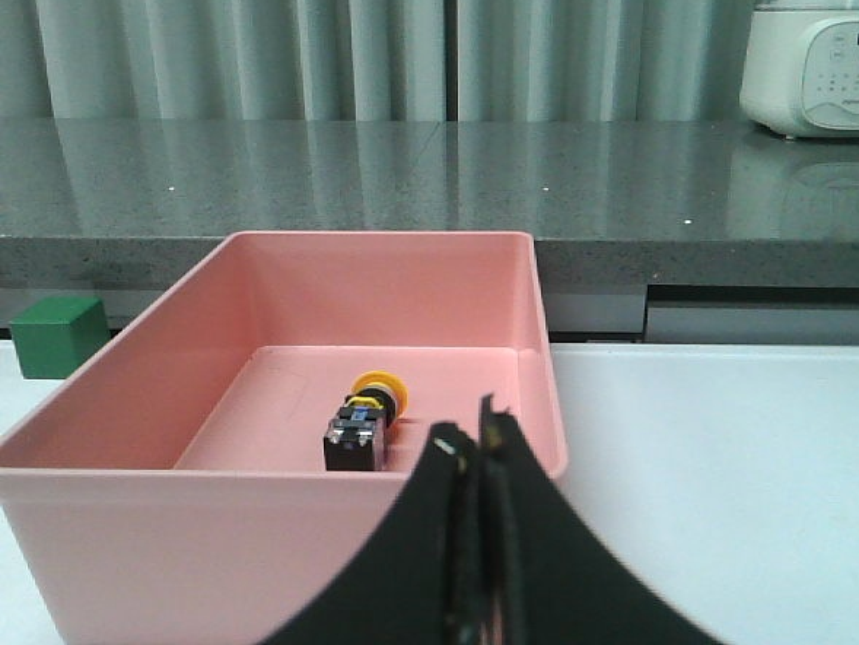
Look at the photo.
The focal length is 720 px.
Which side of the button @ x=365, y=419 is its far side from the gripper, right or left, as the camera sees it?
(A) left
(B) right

A

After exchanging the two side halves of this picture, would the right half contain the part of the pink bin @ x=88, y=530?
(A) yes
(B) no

A

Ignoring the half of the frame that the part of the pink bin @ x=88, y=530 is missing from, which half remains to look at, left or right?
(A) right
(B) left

B

